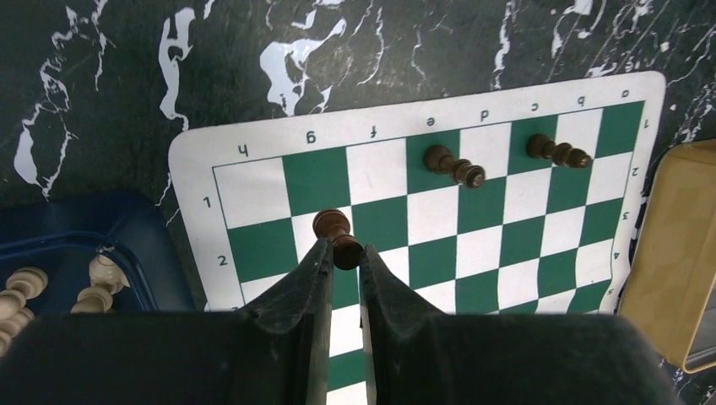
<question>Tell me how far into the scene point column 59, row 97 sits, measured from the camera. In cm, please. Round it. Format: JSON</question>
<answer>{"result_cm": 17}</answer>
<question>Judge whether point column 629, row 218 lies more than 18 cm away from the camera. Format: JSON</question>
<answer>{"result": true}</answer>
<question>Depth to point column 225, row 180, please. In cm, please. Round it. Format: JSON</question>
<answer>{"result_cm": 20}</answer>
<question>which one is more distant point column 591, row 170 or point column 525, row 69
Format: JSON</question>
<answer>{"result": "point column 591, row 170"}</answer>
<question>In this picture, how far from the camera is point column 185, row 99 (cm)? Round it. Format: JSON</question>
<answer>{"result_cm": 18}</answer>
<question>At what distance from the camera does point column 705, row 231 appear (cm)? Round it. Format: JSON</question>
<answer>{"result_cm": 26}</answer>
